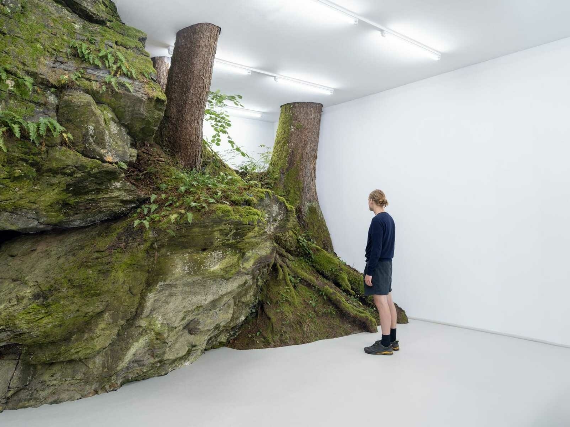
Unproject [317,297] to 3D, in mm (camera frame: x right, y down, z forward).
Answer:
(534, 1389, 6058)

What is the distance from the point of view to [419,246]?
6.98 m

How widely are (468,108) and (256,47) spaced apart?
3.82 meters

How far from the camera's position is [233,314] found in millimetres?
4923

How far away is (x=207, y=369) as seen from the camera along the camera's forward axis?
4.22 m

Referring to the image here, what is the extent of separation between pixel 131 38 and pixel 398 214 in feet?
18.0

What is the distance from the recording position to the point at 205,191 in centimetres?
424

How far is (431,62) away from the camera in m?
6.32

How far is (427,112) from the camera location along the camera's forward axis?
7.02 meters

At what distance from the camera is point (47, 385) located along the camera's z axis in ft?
11.2

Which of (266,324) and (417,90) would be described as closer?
(266,324)

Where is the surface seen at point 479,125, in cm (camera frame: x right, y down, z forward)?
(333, -150, 624)

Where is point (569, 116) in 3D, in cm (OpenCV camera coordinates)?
(412, -140, 525)

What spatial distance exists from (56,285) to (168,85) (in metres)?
3.20

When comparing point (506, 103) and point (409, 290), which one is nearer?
point (506, 103)

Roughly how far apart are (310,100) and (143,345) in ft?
21.6

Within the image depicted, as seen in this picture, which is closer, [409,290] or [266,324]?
[266,324]

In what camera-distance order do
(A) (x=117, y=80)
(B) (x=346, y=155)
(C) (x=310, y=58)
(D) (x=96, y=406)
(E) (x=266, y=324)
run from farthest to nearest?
(B) (x=346, y=155), (C) (x=310, y=58), (E) (x=266, y=324), (A) (x=117, y=80), (D) (x=96, y=406)

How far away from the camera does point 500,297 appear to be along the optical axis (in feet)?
19.0

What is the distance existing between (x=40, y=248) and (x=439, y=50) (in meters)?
6.16

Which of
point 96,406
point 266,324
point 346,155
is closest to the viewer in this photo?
point 96,406

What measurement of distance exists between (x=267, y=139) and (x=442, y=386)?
886 cm

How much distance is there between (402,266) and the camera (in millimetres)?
7209
